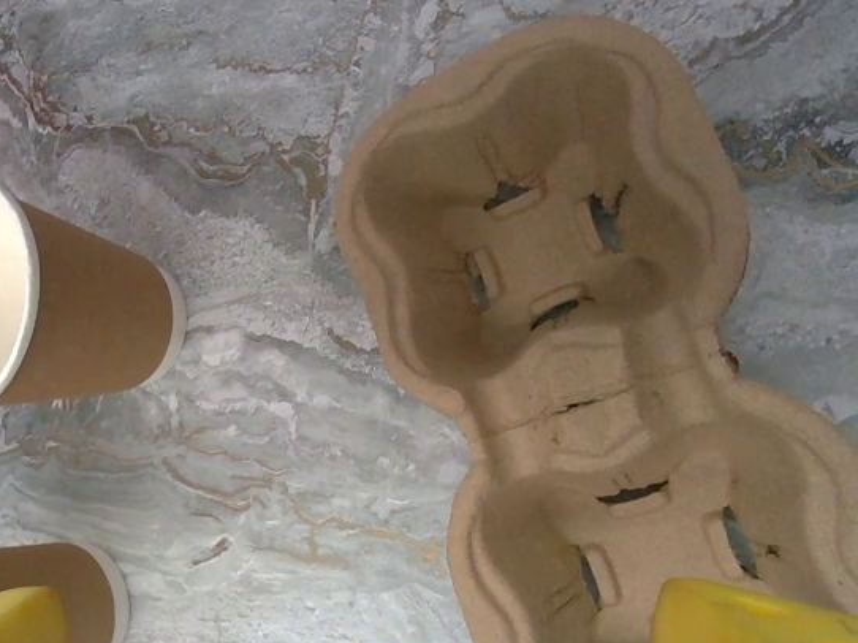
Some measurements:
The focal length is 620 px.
After a top-bottom mirror of this image, would the black-lidded cup at 19,567 sit in the right or left half? left
If a cloth is pulled across the picture starting from the right edge, which gets covered first: the tan pulp cup carrier at 589,363 or the black-lidded cup at 19,567? the tan pulp cup carrier
If depth keying removed only the more distant of the black-lidded cup at 19,567 and the tan pulp cup carrier at 589,363, would the tan pulp cup carrier at 589,363 stay in the picture? yes
Suppose a half-photo thumbnail must include the tan pulp cup carrier at 589,363. Which half, right or left, should it show? right
A scan reads the image's pixels row by row starting from the bottom. Which does it reach first, the black-lidded cup at 19,567 or the tan pulp cup carrier at 589,363? the black-lidded cup
Adding atmospheric haze in post, where far objects fade toward gray, which of the tan pulp cup carrier at 589,363 or the black-lidded cup at 19,567 would fade more toward gray? the black-lidded cup
